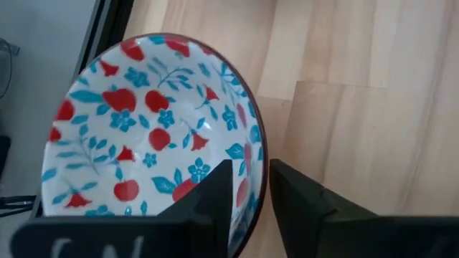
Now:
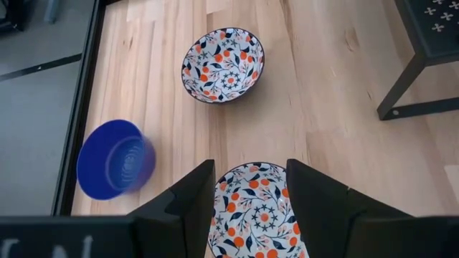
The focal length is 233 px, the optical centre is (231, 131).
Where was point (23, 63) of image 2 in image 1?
out of view
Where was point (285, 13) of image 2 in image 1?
out of view
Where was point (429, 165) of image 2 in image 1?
out of view
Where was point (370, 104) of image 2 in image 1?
out of view
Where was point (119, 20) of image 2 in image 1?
out of view
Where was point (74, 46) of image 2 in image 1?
out of view
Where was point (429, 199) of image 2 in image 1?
out of view
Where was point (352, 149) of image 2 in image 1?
out of view
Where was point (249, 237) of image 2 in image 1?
out of view
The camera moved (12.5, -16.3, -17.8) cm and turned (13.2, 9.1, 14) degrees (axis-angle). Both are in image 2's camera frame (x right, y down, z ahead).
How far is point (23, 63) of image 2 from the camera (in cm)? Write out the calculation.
Same point in image 1: out of view, so can't triangulate
Depth ≈ 210.1 cm
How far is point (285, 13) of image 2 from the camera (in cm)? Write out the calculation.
Same point in image 1: out of view, so can't triangulate
Depth ≈ 38.1 cm
